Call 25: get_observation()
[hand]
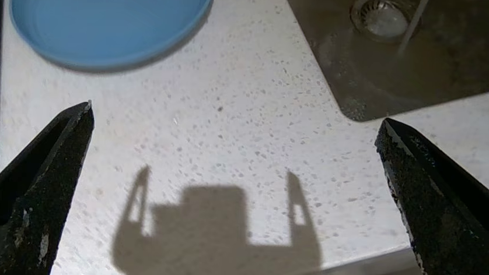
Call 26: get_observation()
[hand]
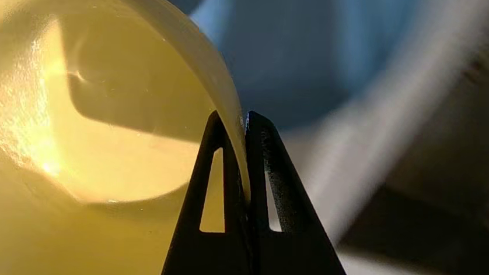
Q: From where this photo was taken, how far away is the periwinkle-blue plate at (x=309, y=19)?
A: ~10.8 inches.
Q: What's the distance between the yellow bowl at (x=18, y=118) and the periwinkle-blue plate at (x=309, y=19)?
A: ~7.9 inches.
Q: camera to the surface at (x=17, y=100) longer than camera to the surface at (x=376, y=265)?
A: No.
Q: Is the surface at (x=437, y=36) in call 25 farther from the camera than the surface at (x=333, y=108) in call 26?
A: Yes.
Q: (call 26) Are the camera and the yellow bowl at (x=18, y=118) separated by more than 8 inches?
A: No.
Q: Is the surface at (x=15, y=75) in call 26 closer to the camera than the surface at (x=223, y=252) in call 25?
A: Yes.
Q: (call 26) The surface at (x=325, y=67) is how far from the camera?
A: ~11.5 inches.
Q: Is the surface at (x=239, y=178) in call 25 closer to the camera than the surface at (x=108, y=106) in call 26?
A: No.
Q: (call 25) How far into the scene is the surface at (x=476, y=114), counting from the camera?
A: ~13.1 inches.
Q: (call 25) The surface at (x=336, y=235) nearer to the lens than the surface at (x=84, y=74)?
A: Yes.
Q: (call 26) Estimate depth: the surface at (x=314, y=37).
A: ~11.0 inches.
